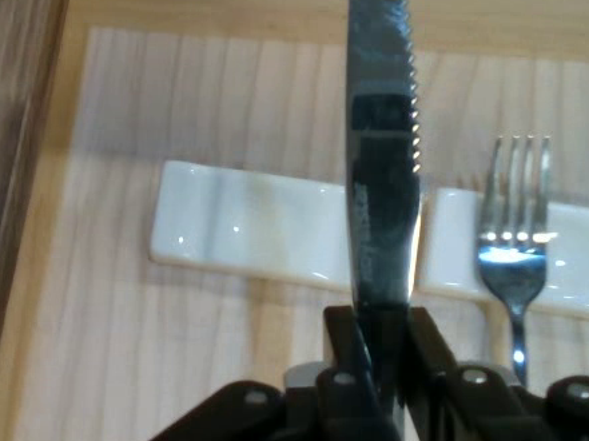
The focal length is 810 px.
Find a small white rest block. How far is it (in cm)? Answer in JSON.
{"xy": [257, 225], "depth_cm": 35.0}
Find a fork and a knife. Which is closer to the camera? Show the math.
Fork: pixel (513, 238), depth ≈ 32.8 cm
Knife: pixel (382, 138), depth ≈ 15.8 cm
Depths: 15.8 < 32.8
Answer: knife
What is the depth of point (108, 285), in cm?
36.9
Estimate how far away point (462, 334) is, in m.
0.345
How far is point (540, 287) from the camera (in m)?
0.325
